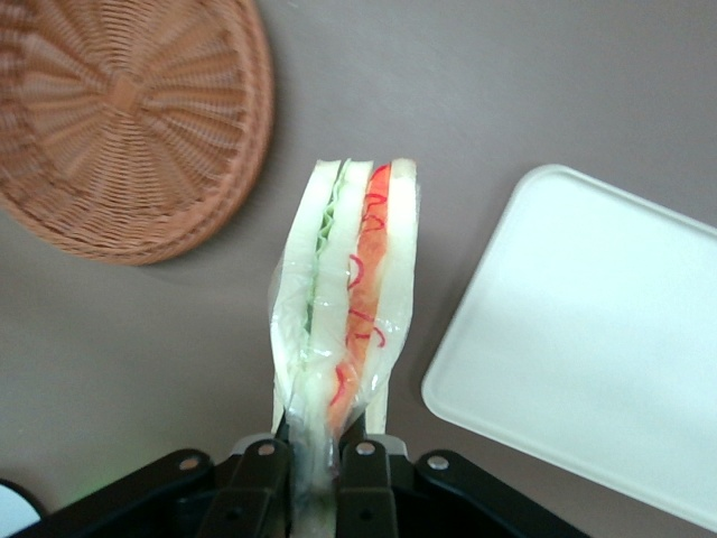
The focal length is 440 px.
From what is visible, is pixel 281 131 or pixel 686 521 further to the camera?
pixel 686 521

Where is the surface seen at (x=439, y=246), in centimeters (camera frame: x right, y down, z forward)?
(7.3, -2.7, 40.9)

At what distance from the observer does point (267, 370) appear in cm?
46.0

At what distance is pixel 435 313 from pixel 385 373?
0.291 metres

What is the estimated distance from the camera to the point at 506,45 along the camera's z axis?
36.3cm

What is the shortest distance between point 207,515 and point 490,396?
0.393 meters

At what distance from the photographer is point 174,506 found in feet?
0.327

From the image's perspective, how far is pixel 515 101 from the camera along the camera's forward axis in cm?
37.2

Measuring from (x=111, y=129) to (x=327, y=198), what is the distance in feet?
1.061

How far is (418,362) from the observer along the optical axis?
44.0cm

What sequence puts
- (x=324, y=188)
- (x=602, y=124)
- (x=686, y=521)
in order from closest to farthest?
(x=324, y=188), (x=602, y=124), (x=686, y=521)

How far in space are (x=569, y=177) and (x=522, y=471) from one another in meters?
0.302

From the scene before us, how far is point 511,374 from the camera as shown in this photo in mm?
429

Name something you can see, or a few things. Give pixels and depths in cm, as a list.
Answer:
- tray (594,359): 41.7 cm
- wrapped sandwich (348,325): 14.4 cm
- basket (124,124): 39.8 cm

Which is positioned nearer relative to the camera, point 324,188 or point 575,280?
point 324,188

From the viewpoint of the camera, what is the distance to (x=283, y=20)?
0.376 meters

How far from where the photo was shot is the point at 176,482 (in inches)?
3.97

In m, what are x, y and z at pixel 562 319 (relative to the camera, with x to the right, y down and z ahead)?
(0.191, 0.043, 0.411)
